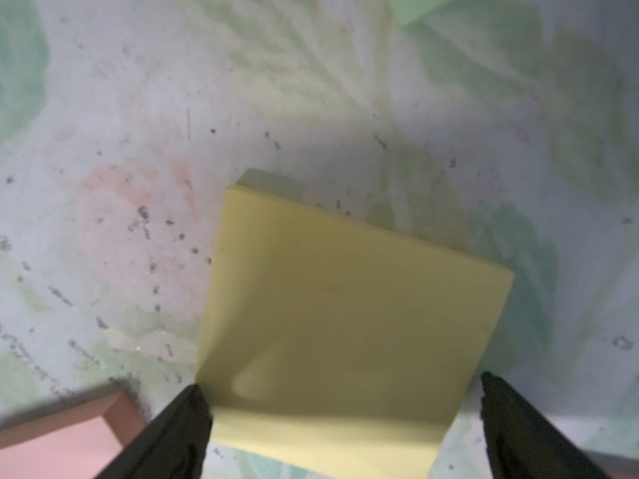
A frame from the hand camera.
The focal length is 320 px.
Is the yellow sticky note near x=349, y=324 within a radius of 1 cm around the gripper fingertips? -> No
